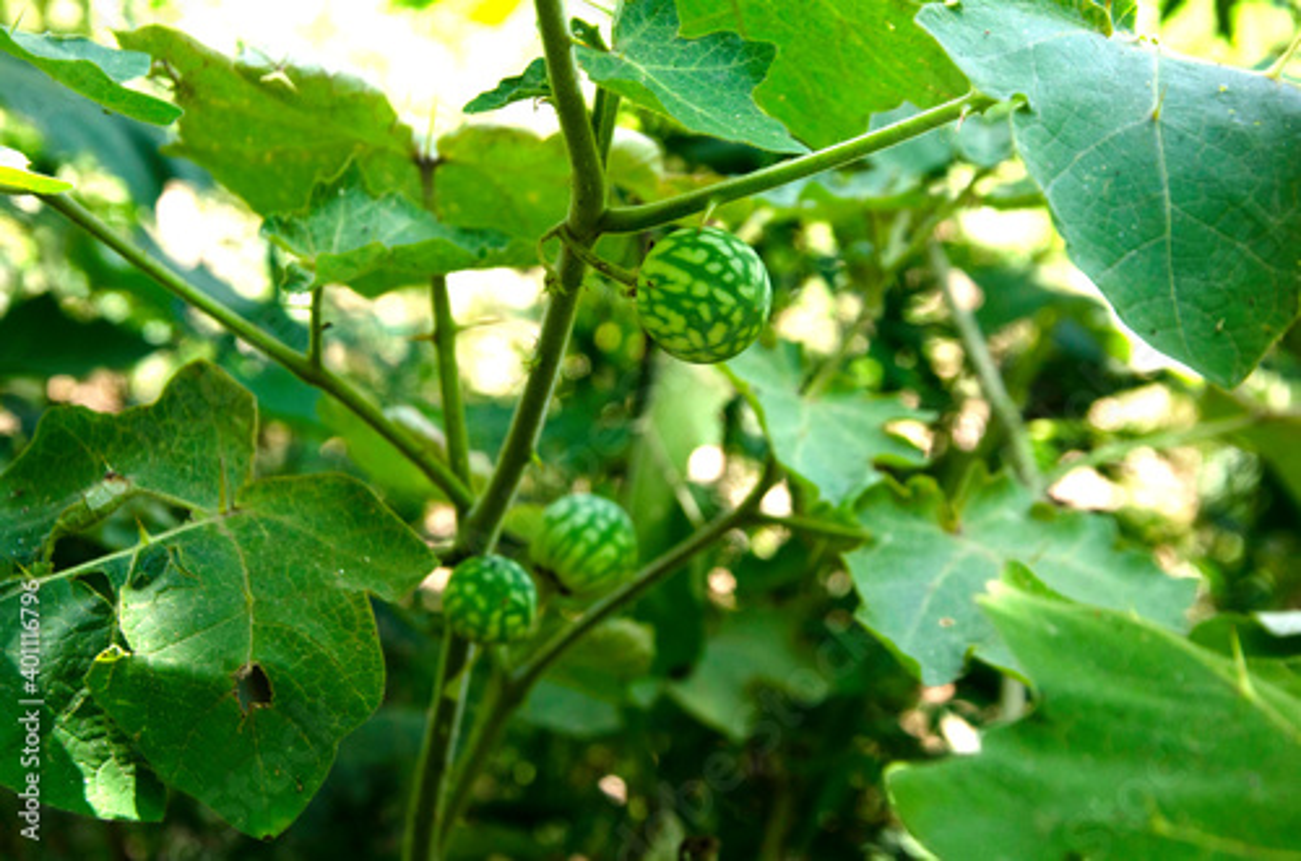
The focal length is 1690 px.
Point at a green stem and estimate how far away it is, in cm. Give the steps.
Position in the image: (269, 347)
Opposite edges: (40, 196), (467, 487)
Apparent span = √((467 - 40)² + (487 - 196)²) = 517 px
Actual span ≈ 11.3 cm
Distance = focal length × actual span / apparent span = 1690 × 11.3 / 517 = 36.9 cm
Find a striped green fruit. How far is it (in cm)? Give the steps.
Position in the image: (703, 295)
Opposite edges: (670, 235), (735, 355)
Apparent span = √((735 - 670)² + (355 - 235)²) = 136 px
Actual span ≈ 2.7 cm
Distance = focal length × actual span / apparent span = 1690 × 2.7 / 136 = 33.6 cm
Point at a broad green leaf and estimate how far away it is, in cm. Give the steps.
Position in the image: (979, 552)
Opposite edges: (849, 568), (1195, 583)
Apparent span = √((1195 - 849)² + (583 - 568)²) = 346 px
Actual span ≈ 8.7 cm
Distance = focal length × actual span / apparent span = 1690 × 8.7 / 346 = 42.5 cm
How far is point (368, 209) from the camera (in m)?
0.362
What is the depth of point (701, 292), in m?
0.326
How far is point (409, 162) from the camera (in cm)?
40.9
